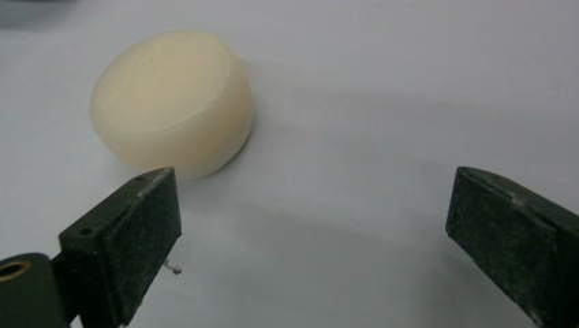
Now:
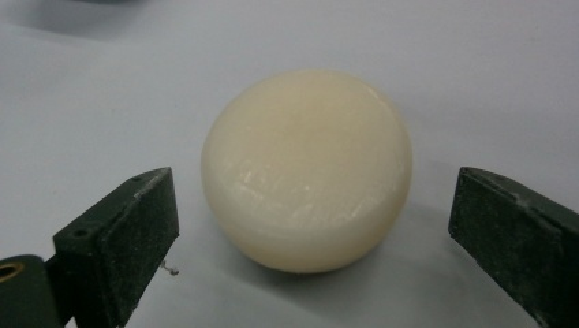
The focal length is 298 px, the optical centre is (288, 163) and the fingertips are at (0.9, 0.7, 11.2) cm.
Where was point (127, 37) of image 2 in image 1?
[62, 29]
